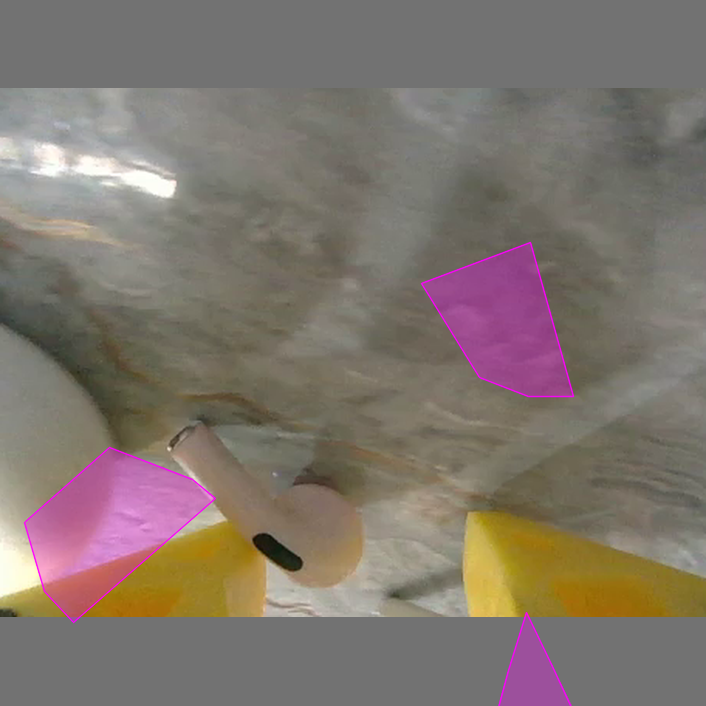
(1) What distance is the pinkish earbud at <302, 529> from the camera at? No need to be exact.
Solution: 8 centimetres or so.
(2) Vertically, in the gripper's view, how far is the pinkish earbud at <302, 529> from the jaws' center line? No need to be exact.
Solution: Should be 1 centimetre up.
